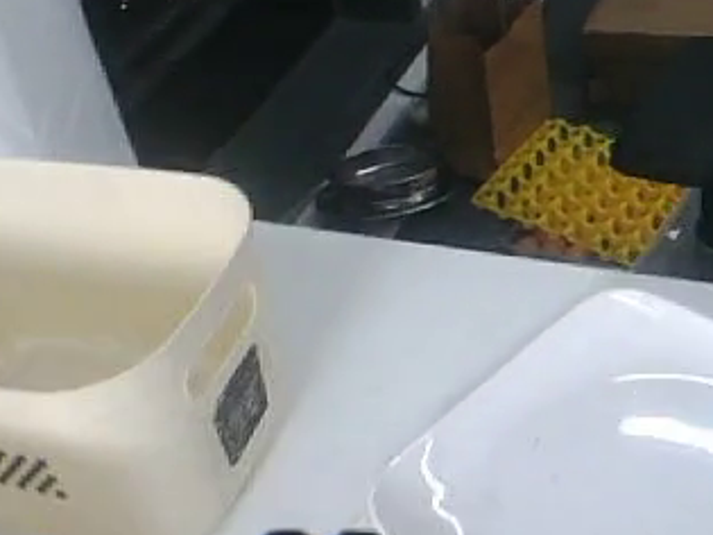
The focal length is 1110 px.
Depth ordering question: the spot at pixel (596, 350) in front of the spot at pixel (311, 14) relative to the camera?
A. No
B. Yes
B. Yes
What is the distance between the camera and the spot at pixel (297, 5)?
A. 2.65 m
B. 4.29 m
A. 2.65 m
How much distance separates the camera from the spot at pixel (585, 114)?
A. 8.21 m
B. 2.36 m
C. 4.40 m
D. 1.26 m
B. 2.36 m
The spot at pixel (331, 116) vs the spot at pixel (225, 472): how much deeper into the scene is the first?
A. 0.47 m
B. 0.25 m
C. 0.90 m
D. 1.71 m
D. 1.71 m
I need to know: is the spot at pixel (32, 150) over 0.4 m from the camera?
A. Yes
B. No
A. Yes
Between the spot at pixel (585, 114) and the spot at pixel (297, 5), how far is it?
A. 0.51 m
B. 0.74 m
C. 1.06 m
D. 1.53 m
B. 0.74 m
